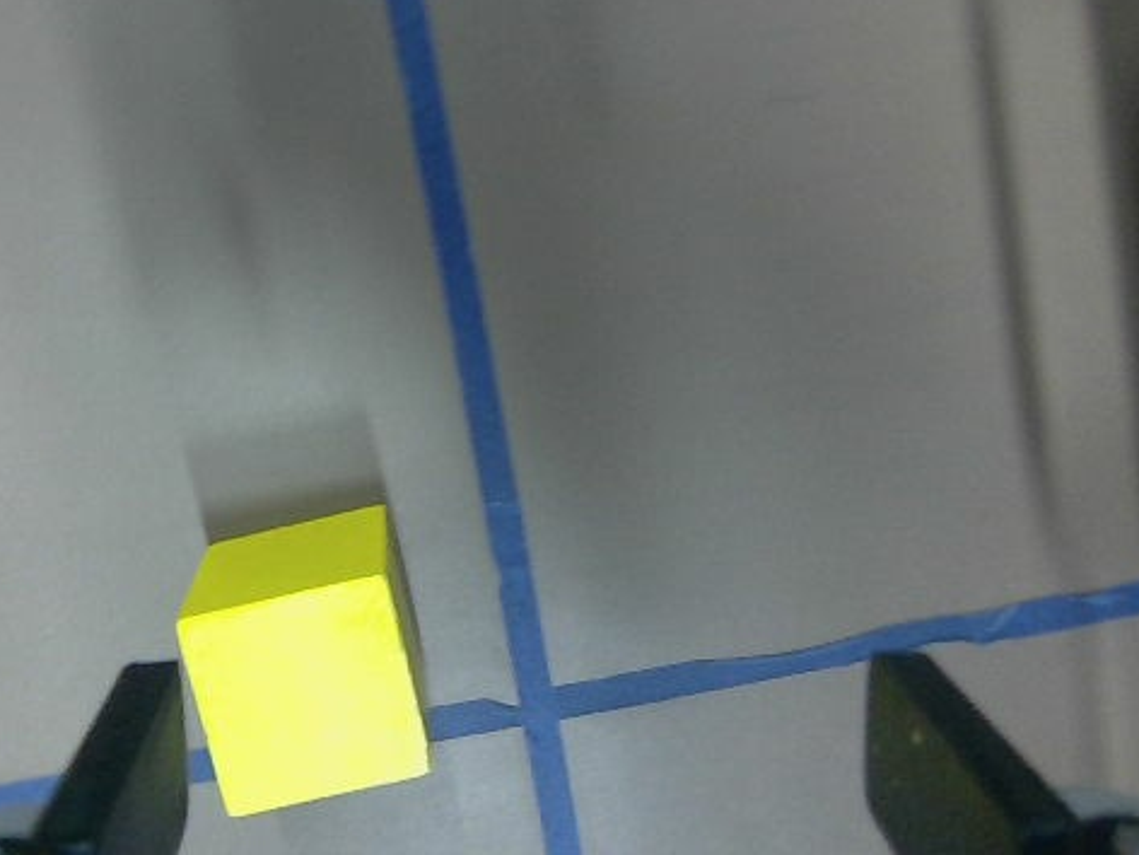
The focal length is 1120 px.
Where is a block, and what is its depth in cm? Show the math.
Position in the image: (298, 643)
Edges: (272, 529), (332, 793)
Apparent size = √((332 − 272)² + (793 − 529)²) = 271 px
Real size ≈ 6.7 cm
Distance from the camera = focal length × real size / apparent size = 1120 × 6.7 / 271 = 27.7 cm
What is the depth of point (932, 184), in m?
0.30
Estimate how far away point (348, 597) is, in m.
0.26
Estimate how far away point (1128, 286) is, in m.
0.31
